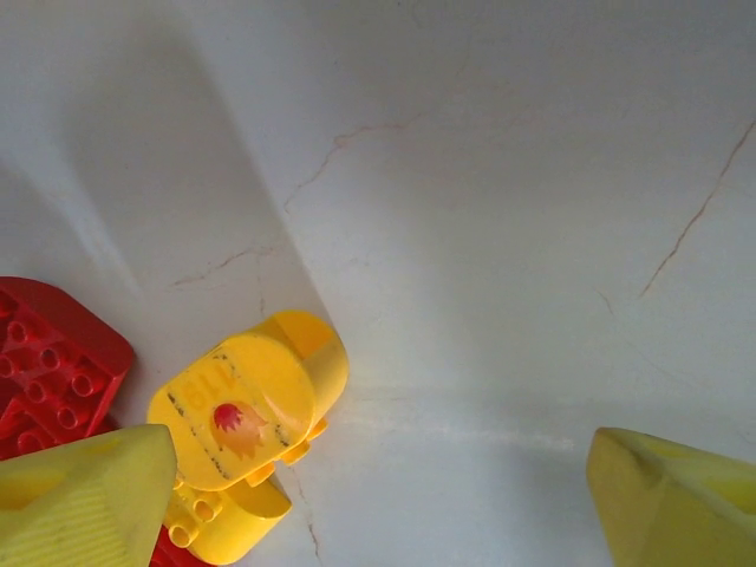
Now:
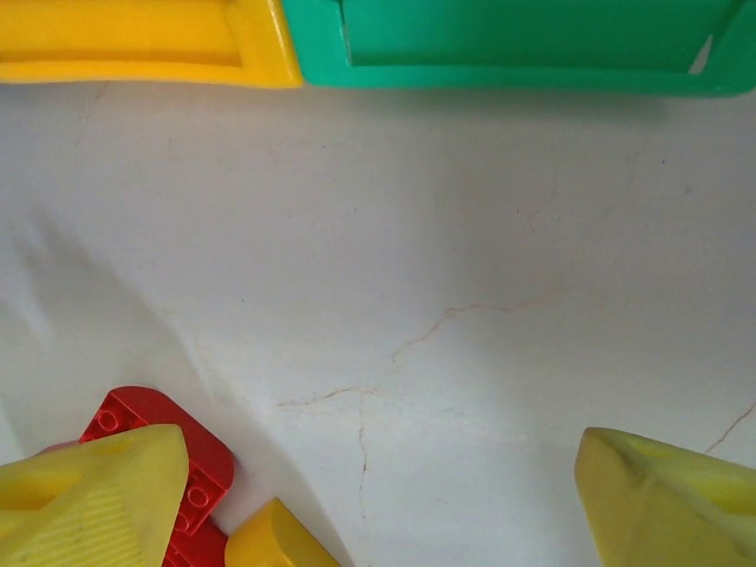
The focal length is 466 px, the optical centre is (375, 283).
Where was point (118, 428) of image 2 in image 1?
[0, 316]
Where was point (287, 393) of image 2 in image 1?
[182, 269]
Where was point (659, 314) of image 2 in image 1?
[576, 102]
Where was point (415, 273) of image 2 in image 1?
[297, 102]
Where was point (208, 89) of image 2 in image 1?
out of view
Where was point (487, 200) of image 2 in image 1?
out of view
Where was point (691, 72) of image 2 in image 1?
out of view
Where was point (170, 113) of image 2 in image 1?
out of view
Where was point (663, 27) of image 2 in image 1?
out of view
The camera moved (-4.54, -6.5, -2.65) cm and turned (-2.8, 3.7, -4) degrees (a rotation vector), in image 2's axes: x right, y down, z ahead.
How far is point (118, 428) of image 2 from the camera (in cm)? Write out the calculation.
Same point in image 1: (0, 316)
Lens distortion: small
With the camera's turn undone = (0, 316) rotated by (2.8, -3.7, 4) degrees = (-53, 266)
Disparity in x = -53 - 118 = -171 px
Pixels from centre = -53 - 375 = -428 px
Depth = (focal length · move right - pixels from centre · move ahead) / disparity = (466 · (-4.54) - (-428) · (-2.65)) / (-171) = (-2115.64 - 1134.2) / (-171) = -3249.84 / (-171) = 19.0 cm
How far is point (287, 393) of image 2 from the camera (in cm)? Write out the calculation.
Same point in image 1: (182, 269)
Lens distortion: small
With the camera's turn undone = (182, 269) rotated by (2.8, -3.7, 4) degrees = (147, 230)
Disparity in y = 230 - 393 = -163 px
Pixels from centre = 230 - 283 = -53 px
Depth = (focal length · move down - pixels from centre · move ahead) / disparity = (466 · (-6.5) - (-53) · (-2.65)) / (-163) = (-3029 - 140.45) / (-163) = -3169.45 / (-163) = 19.4 cm
